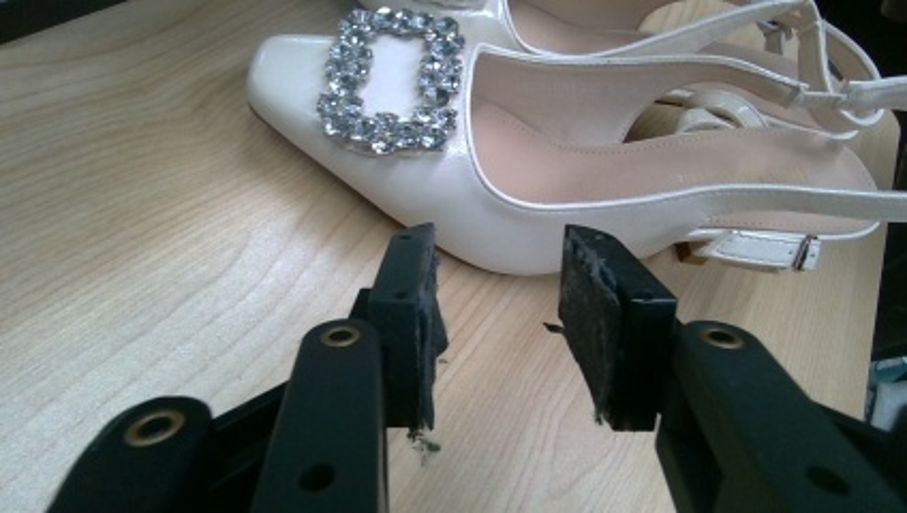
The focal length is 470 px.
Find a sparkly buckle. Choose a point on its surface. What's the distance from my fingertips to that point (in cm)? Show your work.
Where the fingertips would meet: pixel (495, 264), depth ~ 11.2 cm
Sparkly buckle: pixel (381, 133), depth ~ 13.6 cm
Ahead = object depth - fingertip depth = 13.6 - 11.2 = 2.4 cm
Right of the fingertips ~ -3.1 cm
Down from the fingertips ~ -3.8 cm
Straight-line distance = sqrt(ahead**2 + right**2 + down**2) = sqrt(2.4**2 + (-3.1)**2 + (-3.8)**2) = 5.5 cm
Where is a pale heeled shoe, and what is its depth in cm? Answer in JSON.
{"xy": [533, 169], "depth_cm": 17.6}
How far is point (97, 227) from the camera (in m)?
0.13
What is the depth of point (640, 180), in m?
0.16
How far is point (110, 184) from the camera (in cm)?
13.9
